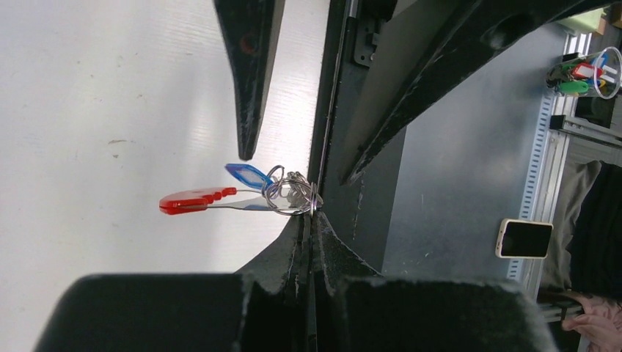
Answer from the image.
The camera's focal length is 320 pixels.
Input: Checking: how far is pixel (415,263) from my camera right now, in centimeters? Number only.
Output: 55.4
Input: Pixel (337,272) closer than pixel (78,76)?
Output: Yes
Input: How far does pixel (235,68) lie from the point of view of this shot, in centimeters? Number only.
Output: 9.0
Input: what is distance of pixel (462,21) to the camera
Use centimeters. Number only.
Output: 7.2
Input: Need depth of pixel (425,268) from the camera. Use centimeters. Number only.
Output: 56.5
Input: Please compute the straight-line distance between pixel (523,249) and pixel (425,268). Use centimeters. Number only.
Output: 26.2
